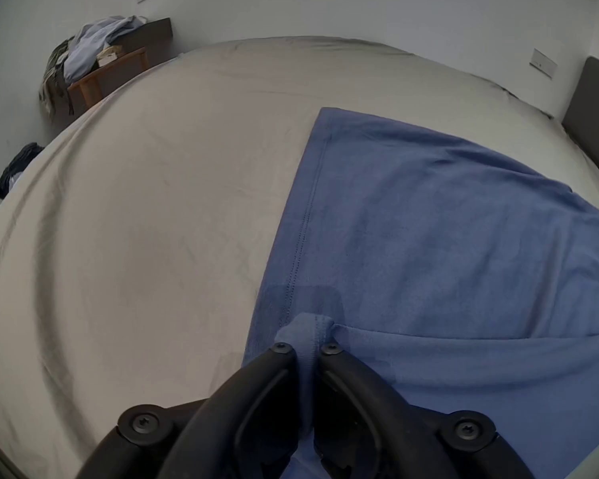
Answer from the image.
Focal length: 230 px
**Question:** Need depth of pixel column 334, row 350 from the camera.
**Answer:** Approximately 8.5 centimetres.

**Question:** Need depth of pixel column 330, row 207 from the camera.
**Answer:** Approximately 16.6 centimetres.

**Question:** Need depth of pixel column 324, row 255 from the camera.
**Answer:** Approximately 14.2 centimetres.

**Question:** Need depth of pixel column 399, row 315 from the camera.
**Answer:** Approximately 11.8 centimetres.

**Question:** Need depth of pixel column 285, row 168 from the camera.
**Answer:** Approximately 19.3 centimetres.

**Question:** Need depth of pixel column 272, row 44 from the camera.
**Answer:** Approximately 66.5 centimetres.

